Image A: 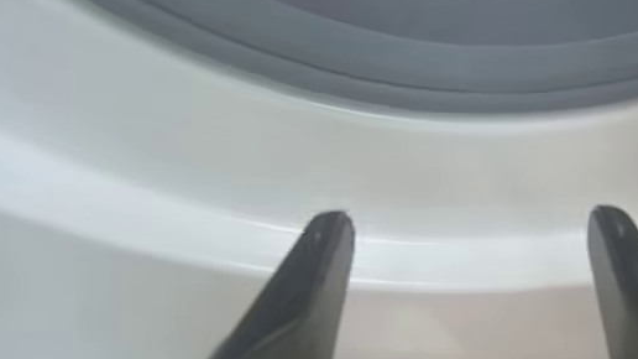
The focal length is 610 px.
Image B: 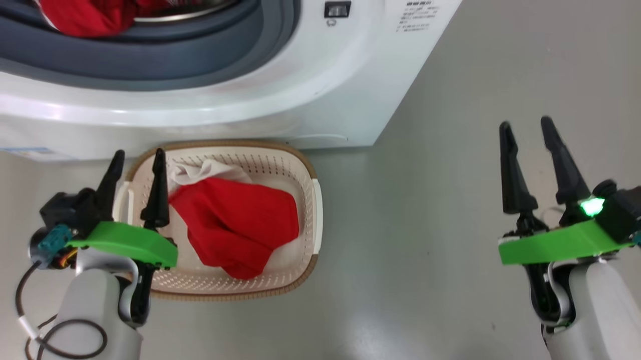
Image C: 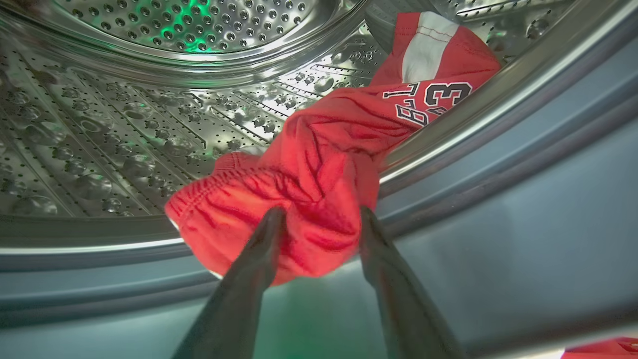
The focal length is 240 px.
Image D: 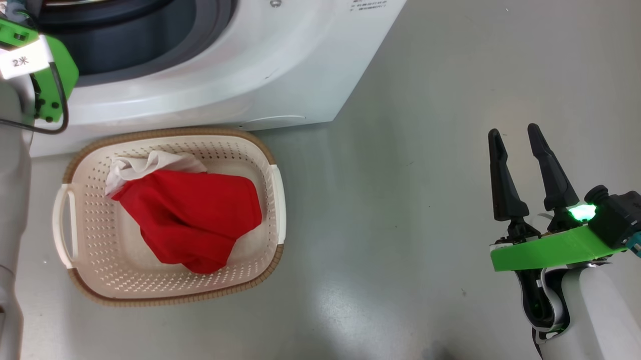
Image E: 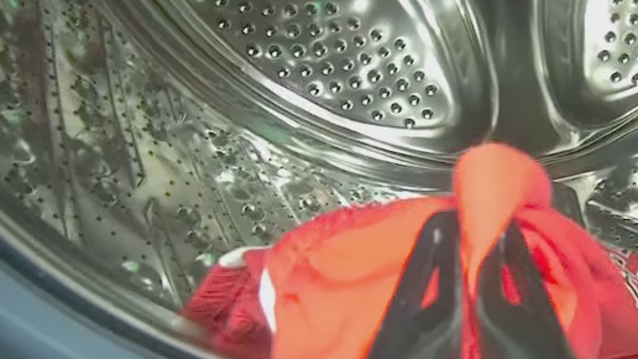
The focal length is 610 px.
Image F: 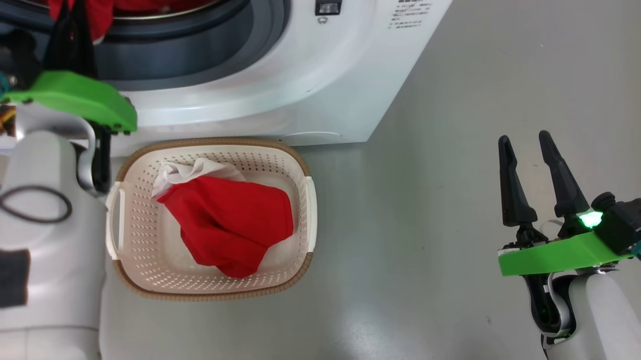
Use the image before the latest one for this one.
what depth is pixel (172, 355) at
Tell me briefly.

It's about 0.243 metres away.

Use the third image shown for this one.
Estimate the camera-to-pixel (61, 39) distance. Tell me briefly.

Pixel (61, 39) sits about 0.256 metres away.

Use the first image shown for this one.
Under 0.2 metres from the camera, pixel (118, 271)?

No

